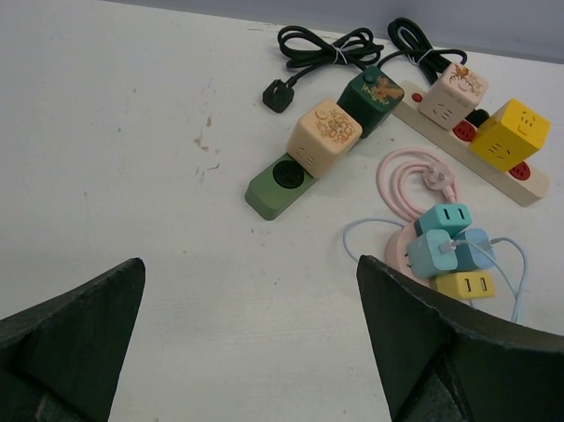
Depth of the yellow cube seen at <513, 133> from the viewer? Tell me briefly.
Depth: 0.443 meters.
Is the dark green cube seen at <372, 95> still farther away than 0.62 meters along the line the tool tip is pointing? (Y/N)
N
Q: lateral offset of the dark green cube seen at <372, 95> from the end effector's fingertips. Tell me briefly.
About 0.126 meters right, I think.
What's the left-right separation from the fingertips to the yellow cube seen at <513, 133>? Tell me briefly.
Just about 0.307 meters right.
